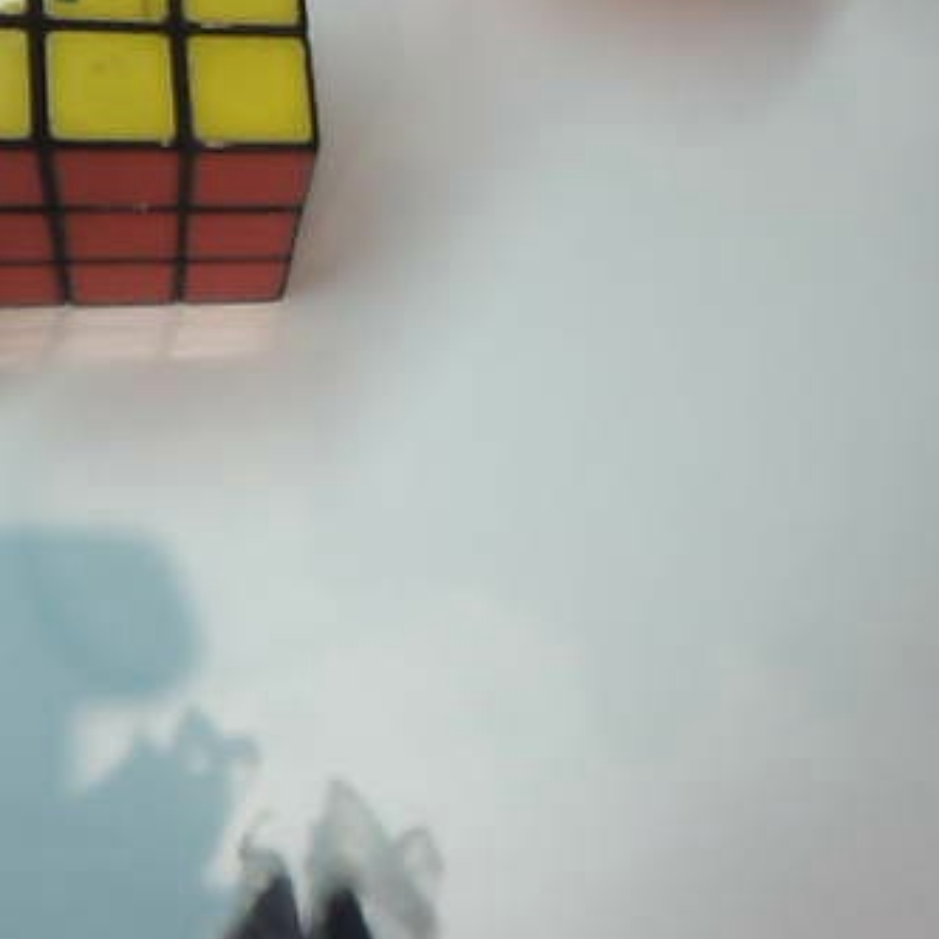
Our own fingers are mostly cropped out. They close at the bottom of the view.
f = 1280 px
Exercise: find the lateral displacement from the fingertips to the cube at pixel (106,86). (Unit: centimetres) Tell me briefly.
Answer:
Probably 3.6 centimeters left.
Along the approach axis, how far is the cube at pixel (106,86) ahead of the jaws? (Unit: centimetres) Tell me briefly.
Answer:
11.1 centimeters along the approach axis.
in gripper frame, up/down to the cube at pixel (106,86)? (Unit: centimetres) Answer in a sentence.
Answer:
Moving 3.4 centimeters up aligns it.
